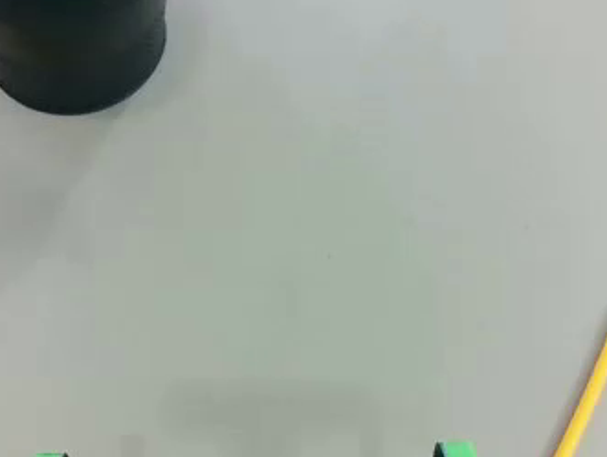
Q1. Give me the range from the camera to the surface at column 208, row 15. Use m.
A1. 0.292

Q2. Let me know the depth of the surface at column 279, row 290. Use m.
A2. 0.273

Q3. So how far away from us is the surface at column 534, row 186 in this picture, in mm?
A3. 314

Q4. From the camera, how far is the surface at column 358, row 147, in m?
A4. 0.295

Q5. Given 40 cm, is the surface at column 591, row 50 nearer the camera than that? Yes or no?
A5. Yes.

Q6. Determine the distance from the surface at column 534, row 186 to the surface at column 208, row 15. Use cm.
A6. 17.4

